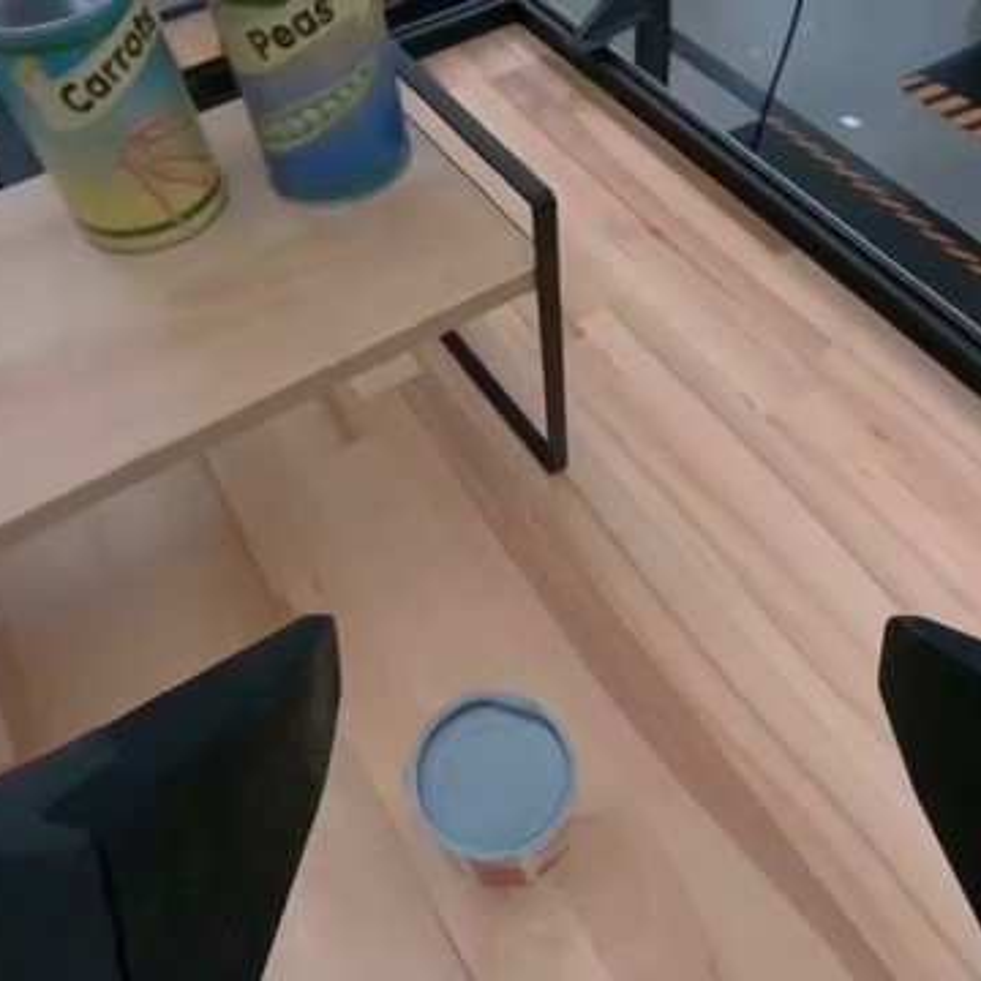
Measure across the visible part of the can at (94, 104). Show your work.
Real span ~ 6.6 cm
Endpoints: (31, 142), (174, 57)
Span in pixels = sqrt((174 - 31)**2 + (142 - 57)**2) = 166 px
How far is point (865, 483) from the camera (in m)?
0.47
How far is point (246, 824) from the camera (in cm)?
8.0
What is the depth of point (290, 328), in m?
0.35
